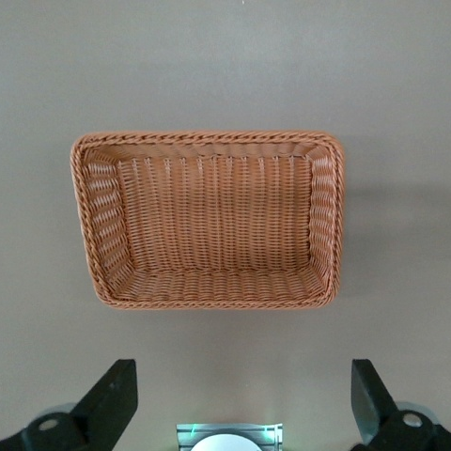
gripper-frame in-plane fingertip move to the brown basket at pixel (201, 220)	left by 88 mm and up by 43 mm
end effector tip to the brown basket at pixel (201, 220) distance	390 mm
